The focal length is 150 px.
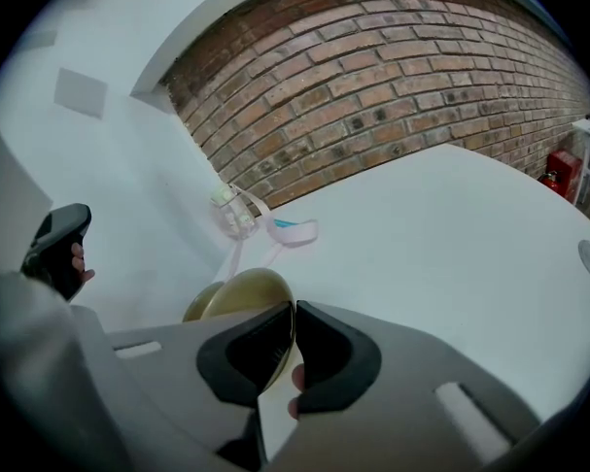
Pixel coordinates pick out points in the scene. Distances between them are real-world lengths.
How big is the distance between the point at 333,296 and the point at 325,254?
8.0 cm

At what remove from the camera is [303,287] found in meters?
0.220

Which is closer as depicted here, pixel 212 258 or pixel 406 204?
pixel 406 204

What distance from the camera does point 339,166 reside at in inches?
17.12

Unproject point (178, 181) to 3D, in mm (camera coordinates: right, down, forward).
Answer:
(-362, -167, 367)

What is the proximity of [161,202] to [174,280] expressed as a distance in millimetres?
269

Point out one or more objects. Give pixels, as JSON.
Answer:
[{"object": "brick wall", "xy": [395, 90]}]

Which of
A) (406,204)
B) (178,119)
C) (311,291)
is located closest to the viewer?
(311,291)

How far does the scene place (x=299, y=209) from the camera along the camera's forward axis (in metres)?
0.445

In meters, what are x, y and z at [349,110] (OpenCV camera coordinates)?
(0.157, -0.361, 0.326)

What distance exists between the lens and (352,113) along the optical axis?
330 mm

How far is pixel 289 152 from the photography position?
43.0cm

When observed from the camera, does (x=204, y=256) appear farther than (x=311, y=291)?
Yes

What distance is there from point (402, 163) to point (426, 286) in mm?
392

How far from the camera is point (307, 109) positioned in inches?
13.47

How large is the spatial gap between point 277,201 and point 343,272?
40.8 cm

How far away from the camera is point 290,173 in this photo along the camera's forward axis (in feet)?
1.546

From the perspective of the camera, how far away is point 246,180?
0.505 metres
